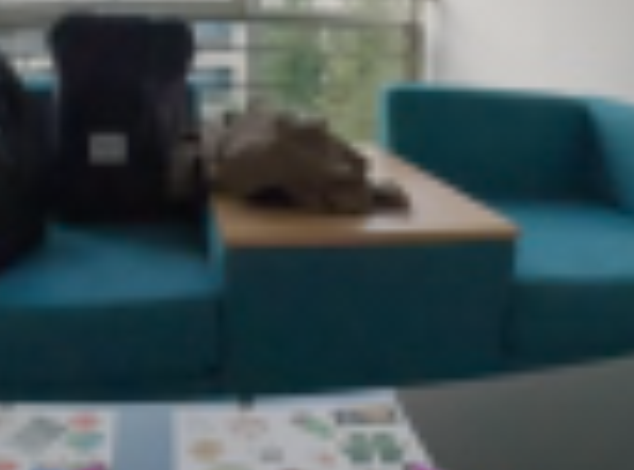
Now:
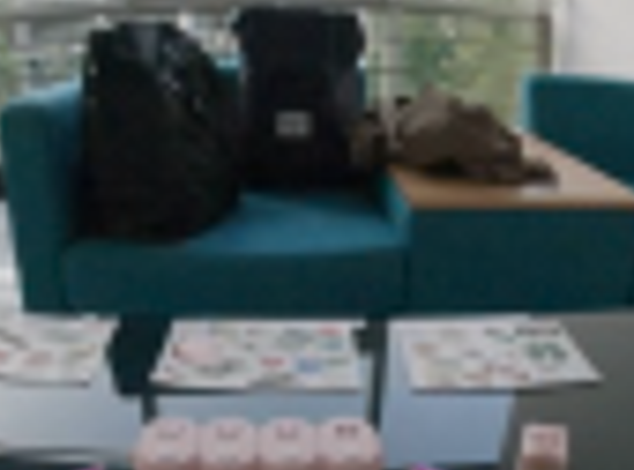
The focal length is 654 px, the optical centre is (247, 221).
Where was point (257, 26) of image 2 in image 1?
[72, 37]
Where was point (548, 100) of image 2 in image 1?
[407, 115]
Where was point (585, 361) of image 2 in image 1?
[427, 461]
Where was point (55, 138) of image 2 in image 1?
out of view
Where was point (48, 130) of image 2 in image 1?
out of view
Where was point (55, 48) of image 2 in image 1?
out of view
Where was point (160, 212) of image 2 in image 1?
out of view
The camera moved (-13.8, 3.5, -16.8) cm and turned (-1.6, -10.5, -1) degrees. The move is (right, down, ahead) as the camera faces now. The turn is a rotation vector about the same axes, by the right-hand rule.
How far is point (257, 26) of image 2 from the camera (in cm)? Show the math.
Match in image 1: (72, 37)
Lens distortion: too large to triangulate
Depth ≈ 151.0 cm
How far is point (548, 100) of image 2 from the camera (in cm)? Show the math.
Match in image 1: (407, 115)
Lens distortion: too large to triangulate
Depth ≈ 162.5 cm
